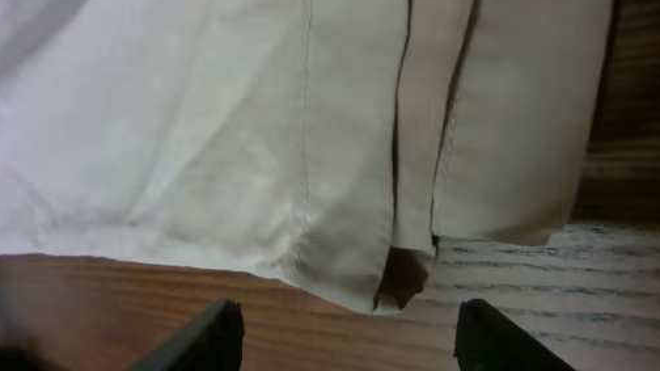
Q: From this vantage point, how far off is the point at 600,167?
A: ~4 inches
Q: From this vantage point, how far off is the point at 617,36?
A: ~3 inches
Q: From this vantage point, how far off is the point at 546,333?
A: ~5 inches
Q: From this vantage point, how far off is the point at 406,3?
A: ~3 inches
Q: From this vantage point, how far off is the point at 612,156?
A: ~3 inches
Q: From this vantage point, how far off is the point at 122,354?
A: ~12 inches
